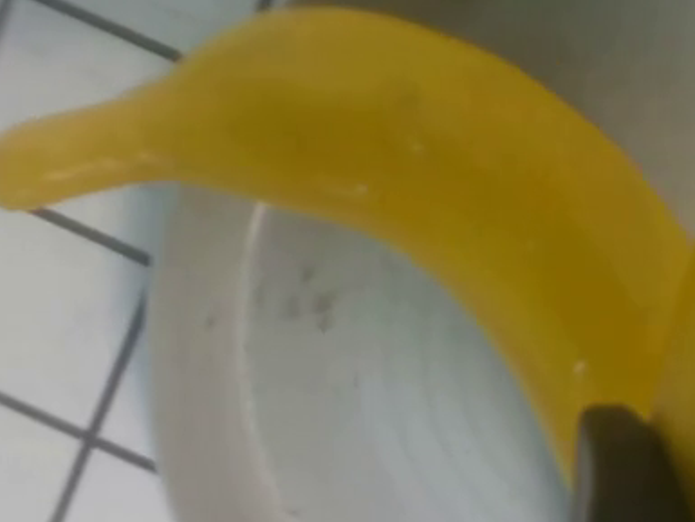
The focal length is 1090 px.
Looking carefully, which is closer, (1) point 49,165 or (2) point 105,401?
(1) point 49,165

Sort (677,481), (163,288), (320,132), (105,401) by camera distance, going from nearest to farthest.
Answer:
(677,481)
(320,132)
(163,288)
(105,401)

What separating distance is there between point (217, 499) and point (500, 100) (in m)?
0.10

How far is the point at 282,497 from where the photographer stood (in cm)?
21.9

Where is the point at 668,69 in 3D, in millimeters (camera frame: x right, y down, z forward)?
(59, -35, 199)

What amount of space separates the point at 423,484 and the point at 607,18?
9.6 cm

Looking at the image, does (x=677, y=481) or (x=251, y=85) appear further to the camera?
(x=251, y=85)

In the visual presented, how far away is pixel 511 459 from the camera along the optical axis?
21.1 cm

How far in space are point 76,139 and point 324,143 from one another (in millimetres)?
38

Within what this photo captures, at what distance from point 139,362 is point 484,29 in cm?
9.5

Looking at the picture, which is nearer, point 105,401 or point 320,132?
point 320,132

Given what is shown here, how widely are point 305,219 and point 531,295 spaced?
0.184 ft

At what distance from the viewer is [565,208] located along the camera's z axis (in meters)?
0.17

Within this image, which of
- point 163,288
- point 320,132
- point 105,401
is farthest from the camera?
point 105,401

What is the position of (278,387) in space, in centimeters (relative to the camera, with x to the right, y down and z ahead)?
(-1.4, 2.5, 21.8)

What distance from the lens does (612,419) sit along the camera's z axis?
114mm

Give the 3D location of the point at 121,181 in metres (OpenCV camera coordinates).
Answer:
(-0.036, -0.013, 0.176)

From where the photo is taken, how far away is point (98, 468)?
0.23 metres

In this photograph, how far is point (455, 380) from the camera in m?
0.21

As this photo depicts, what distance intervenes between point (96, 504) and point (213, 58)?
0.10 metres

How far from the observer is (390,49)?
174 millimetres

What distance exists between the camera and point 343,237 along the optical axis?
0.21 m

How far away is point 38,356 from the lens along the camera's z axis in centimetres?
22.9
